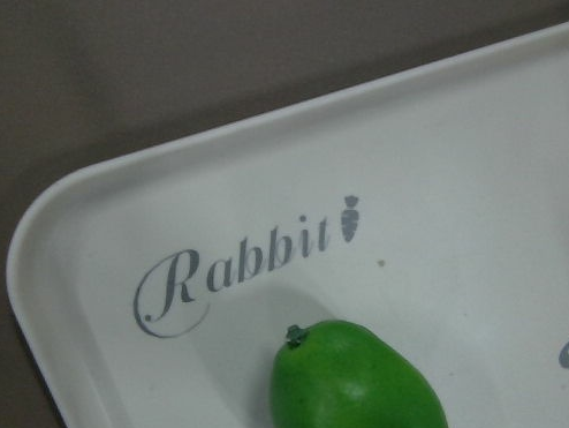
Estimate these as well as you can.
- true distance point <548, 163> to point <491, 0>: 71 millimetres
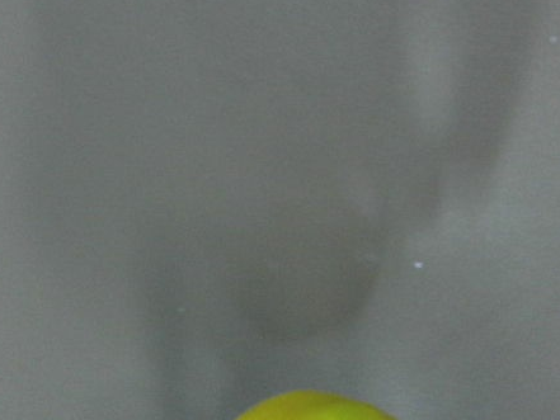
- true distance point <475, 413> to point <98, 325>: 145 millimetres
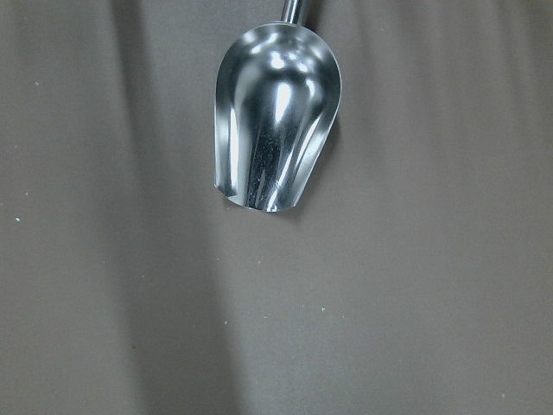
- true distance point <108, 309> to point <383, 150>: 273 millimetres
